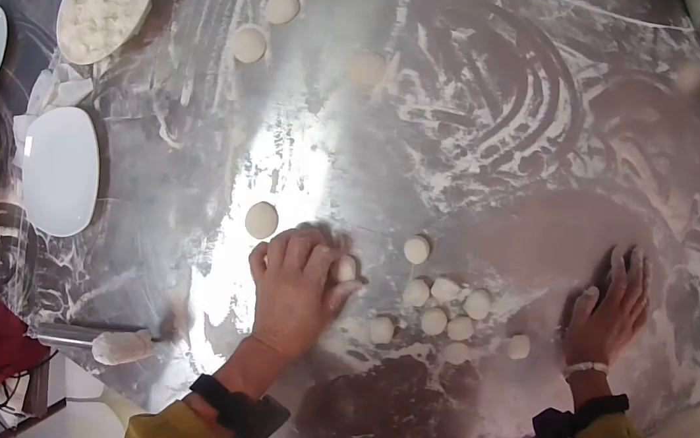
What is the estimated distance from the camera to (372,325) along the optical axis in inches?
16.97

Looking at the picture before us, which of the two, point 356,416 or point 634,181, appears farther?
point 356,416

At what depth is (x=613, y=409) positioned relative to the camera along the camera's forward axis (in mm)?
318

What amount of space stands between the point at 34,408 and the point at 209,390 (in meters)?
0.991

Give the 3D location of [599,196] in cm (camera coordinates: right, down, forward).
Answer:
(28.3, -2.1, 39.7)

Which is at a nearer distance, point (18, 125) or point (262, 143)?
point (262, 143)

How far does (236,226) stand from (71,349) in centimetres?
37.4

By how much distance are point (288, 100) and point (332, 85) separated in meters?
0.051

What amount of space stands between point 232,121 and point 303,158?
0.095m

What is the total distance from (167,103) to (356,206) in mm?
264

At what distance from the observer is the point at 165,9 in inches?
17.15

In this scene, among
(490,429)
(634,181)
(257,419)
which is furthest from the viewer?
(490,429)

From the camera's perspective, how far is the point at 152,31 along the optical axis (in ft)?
1.444

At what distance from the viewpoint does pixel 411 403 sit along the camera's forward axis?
1.468 feet

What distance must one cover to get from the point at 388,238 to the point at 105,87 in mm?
424

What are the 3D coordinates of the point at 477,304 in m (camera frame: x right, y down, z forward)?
(0.136, 0.092, 0.412)

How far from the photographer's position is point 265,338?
0.381 metres

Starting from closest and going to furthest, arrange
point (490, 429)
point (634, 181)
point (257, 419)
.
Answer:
point (257, 419), point (634, 181), point (490, 429)

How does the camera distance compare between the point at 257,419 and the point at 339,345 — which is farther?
the point at 339,345

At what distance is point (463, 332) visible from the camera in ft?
1.368

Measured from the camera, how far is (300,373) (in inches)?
18.16

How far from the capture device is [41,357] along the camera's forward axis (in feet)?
2.561

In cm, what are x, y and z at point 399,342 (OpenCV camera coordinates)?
(5.6, 13.9, 43.9)
